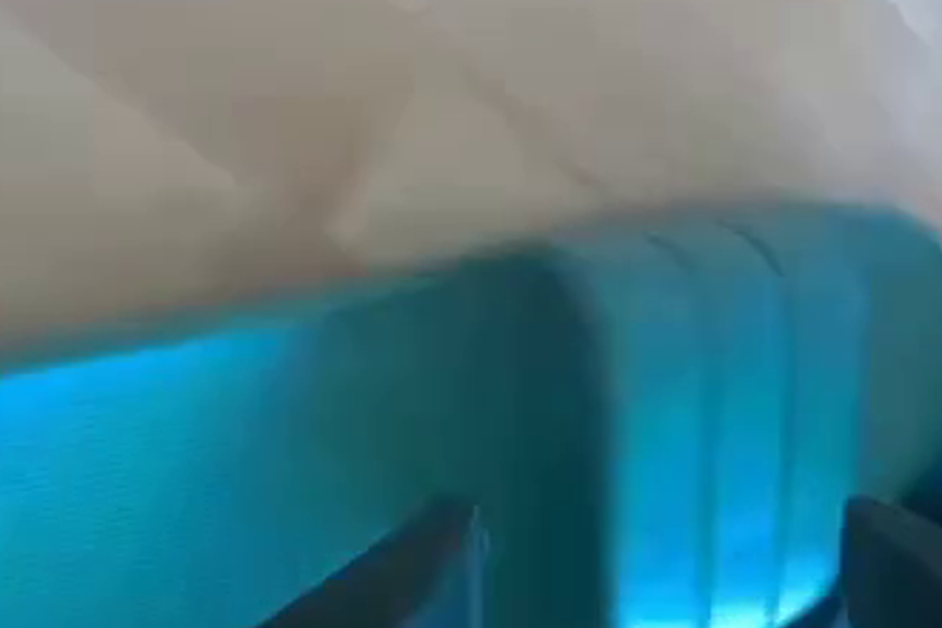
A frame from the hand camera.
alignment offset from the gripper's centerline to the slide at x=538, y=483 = left by 22 millimeters and down by 33 millimeters
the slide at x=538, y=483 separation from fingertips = 86 millimeters
